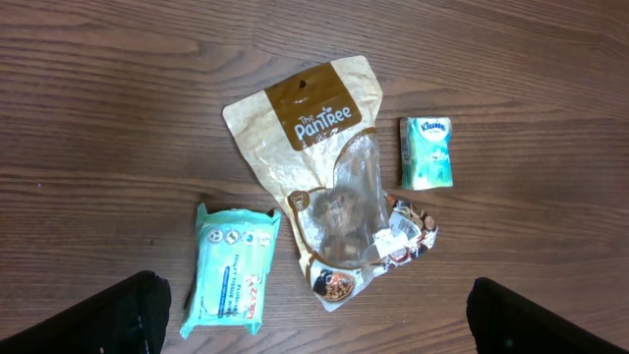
Compared with the packet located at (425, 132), is the tan PanTree snack bag located at (302, 128) further right or left in the photo?
=> left
Toward which side of the frame must the packet be moved to get to the teal wipes pack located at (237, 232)? Say left or right.
=> left
vertically in the picture, does the teal wipes pack go down or up to reach the tan PanTree snack bag located at (302, 128)?
=> up
In screen terms, is the packet up or down from the teal wipes pack?
=> up
